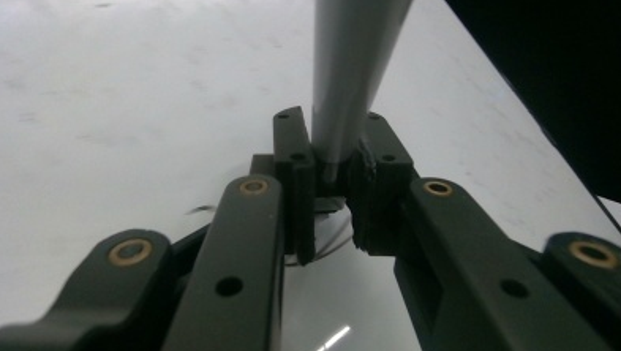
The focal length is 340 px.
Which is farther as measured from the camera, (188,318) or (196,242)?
(196,242)

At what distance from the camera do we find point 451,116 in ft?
0.567

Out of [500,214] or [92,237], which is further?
[500,214]

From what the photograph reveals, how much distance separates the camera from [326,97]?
2.85 inches

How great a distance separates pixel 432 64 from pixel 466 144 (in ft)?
0.162

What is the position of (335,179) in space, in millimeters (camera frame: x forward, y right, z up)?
(99, 7, -1)

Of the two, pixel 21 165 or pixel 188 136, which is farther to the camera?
pixel 188 136

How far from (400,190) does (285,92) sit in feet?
0.230

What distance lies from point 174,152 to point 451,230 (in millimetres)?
82

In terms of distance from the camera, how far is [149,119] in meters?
0.107

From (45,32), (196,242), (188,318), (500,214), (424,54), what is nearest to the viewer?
(188,318)

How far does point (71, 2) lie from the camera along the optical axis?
0.112 metres

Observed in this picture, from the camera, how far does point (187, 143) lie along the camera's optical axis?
0.359 feet

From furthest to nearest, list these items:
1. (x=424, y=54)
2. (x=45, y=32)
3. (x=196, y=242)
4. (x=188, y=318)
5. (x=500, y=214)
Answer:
(x=424, y=54) → (x=500, y=214) → (x=45, y=32) → (x=196, y=242) → (x=188, y=318)

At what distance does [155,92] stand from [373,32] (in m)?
0.084

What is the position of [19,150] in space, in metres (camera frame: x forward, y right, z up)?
(0.089, -0.078, 0.007)

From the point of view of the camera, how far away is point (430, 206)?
73 mm

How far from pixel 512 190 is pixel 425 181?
11.2 cm

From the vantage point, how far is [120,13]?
118mm

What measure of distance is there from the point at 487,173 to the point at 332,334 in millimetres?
111

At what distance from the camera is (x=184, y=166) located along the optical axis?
106mm

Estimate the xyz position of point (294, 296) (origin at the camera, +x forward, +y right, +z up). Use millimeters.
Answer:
(104, -5, -36)

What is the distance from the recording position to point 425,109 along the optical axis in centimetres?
16.7
